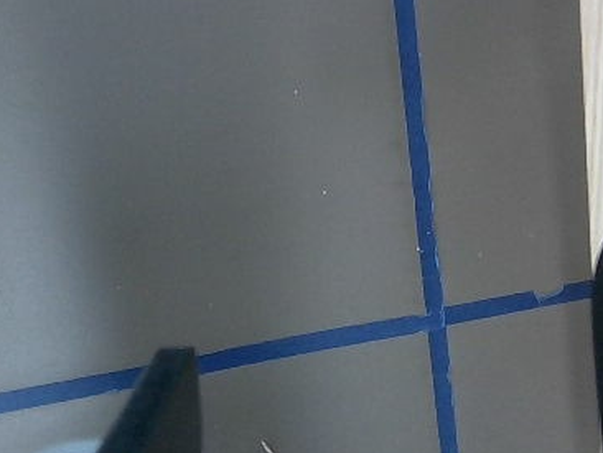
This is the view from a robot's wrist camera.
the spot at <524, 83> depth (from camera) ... 14 in
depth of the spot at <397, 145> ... 14 in
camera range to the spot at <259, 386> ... 15 in
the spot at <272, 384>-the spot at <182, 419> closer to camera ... the spot at <182, 419>
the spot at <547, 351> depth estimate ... 16 in
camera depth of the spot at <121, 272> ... 14 in
